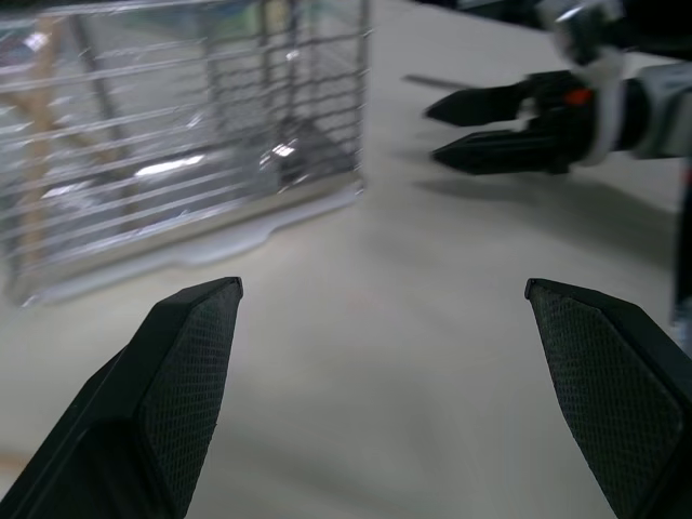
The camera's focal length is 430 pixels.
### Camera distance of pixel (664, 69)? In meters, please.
0.262 m

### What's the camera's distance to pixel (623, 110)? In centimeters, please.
25.8 cm

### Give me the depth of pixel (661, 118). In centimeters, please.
25.6 cm

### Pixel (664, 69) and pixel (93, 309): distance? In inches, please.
14.1 in

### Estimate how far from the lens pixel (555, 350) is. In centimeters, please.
9.0 cm

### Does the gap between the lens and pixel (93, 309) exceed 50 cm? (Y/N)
N

